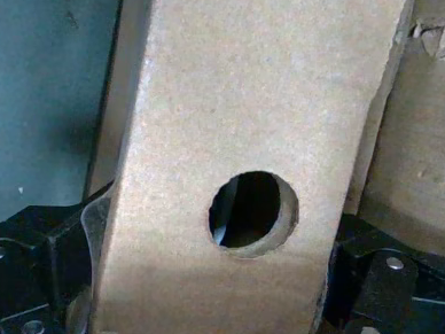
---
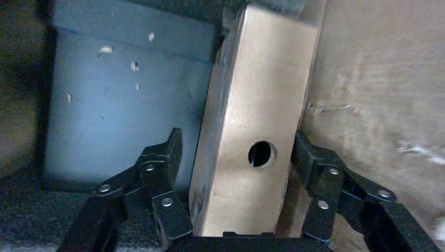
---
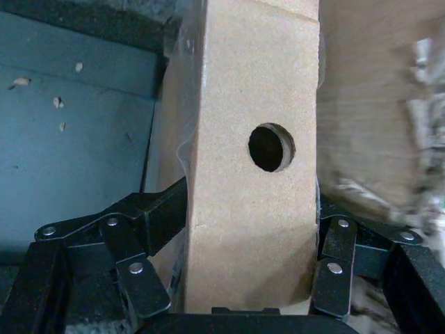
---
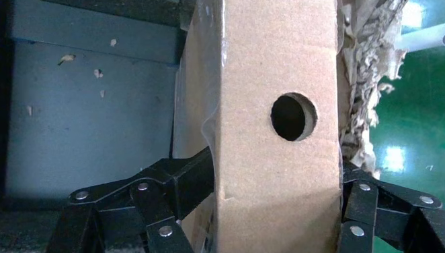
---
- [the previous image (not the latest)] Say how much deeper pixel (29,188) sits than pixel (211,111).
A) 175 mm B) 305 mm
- A
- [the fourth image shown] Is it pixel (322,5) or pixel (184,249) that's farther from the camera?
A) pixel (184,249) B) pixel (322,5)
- B
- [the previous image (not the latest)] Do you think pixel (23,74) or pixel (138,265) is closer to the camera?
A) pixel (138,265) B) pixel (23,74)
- A
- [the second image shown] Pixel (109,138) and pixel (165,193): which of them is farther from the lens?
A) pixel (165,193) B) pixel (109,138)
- B
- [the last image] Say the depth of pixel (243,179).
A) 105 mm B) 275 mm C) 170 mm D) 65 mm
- A
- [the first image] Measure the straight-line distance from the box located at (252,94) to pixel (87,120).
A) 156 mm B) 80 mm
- A
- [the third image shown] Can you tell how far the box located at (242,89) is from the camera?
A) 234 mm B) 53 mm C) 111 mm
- C
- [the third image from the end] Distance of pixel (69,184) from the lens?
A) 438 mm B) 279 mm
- B
